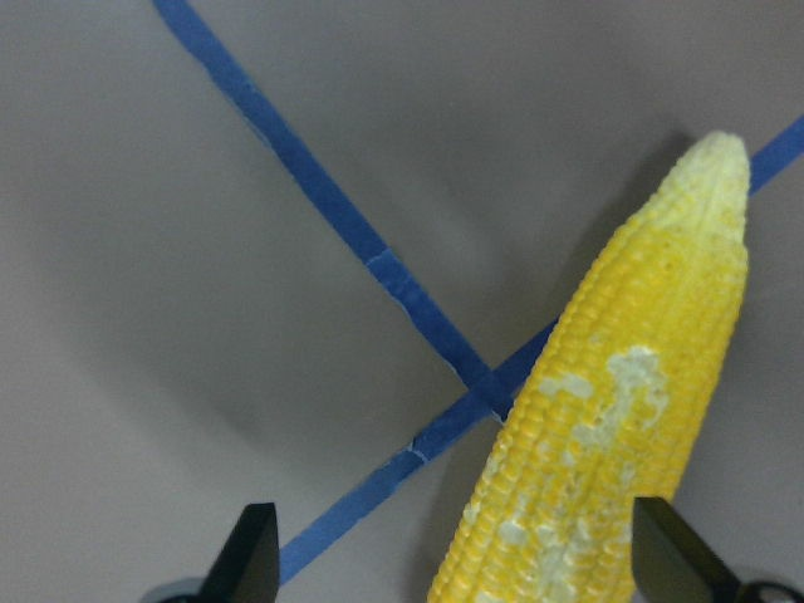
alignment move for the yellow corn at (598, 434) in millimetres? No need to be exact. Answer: It needs 39 mm right and 23 mm up.
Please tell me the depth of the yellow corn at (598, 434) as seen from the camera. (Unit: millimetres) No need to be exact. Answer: I'd say 156 mm.
